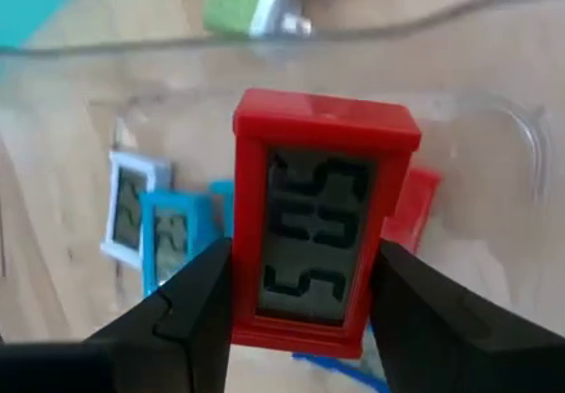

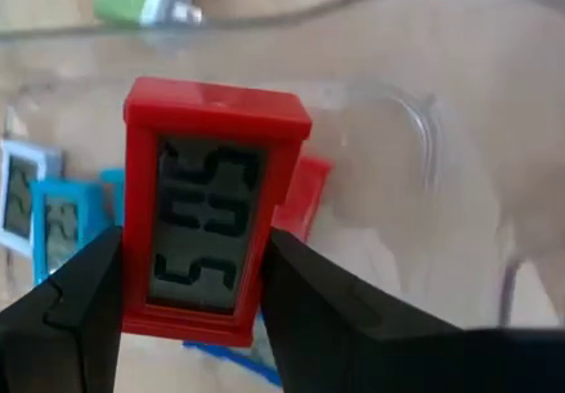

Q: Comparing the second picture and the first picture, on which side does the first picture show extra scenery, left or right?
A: Left.
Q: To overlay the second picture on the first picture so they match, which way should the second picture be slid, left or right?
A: Right.
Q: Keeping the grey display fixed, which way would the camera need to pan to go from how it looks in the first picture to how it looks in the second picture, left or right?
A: Right.
